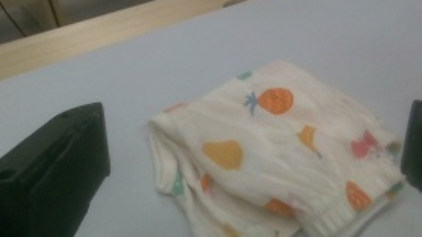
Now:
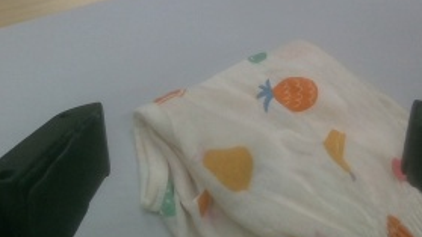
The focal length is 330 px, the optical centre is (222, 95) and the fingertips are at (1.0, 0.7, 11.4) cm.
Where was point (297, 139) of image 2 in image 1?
[276, 133]
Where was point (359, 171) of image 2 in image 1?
[325, 152]
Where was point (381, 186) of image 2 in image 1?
[343, 161]
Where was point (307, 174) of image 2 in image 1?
[284, 156]
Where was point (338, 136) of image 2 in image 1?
[309, 129]
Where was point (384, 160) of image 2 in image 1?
[346, 144]
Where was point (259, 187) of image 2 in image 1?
[247, 168]
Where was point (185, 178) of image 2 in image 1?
[190, 166]
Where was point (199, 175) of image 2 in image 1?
[200, 161]
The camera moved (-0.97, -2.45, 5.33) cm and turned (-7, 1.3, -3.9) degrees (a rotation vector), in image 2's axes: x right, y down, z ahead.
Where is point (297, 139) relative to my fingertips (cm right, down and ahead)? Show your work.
Match in image 1: (276, 133)
Lens distortion: small
With the camera's turn undone = (276, 133) rotated by (7, -1.3, 3.9) degrees = (267, 96)
Shift in y = 96 - 139 = -43 px
Pixels from centre = 96 - 95 = 1 px
Depth = (focal length · move down - pixels from centre · move ahead) / shift = (330 · (-2.45) - 1 · 5.33) / (-43) = (-808.5 - 5.33) / (-43) = -813.83 / (-43) = 18.9 cm
Right of the camera = (x - centre x) · depth / focal length = (297 - 222) · 18.9 / 330 = 4.3 cm
Down from the camera = (y - centre y) · depth / focal length = (139 - 95) · 18.9 / 330 = 2.5 cm
From the fingertips = (right, down, depth) - fingertips = (4.3, 2.5, 18.9) - (1.0, 0.7, 11.4) = (3.3, 1.8, 7.5) cm
Between the fingers? no
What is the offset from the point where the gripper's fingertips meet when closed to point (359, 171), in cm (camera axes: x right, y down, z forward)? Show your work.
Match in image 1: (325, 152)
Lens distortion: small
With the camera's turn undone = (325, 152) rotated by (7, -1.3, 3.9) degrees = (313, 117)
Shift in y = 117 - 171 = -54 px
Pixels from centre = 117 - 95 = 22 px
Depth = (focal length · move down - pixels from centre · move ahead) / shift = (330 · (-2.45) - 22 · 5.33) / (-54) = (-808.5 - 117.26) / (-54) = -925.76 / (-54) = 17.1 cm
Right of the camera = (x - centre x) · depth / focal length = (359 - 222) · 17.1 / 330 = 7.1 cm
Down from the camera = (y - centre y) · depth / focal length = (171 - 95) · 17.1 / 330 = 3.9 cm
From the fingertips = (right, down, depth) - fingertips = (7.1, 3.9, 17.1) - (1.0, 0.7, 11.4) = (6.1, 3.2, 5.7) cm
Between the fingers? no
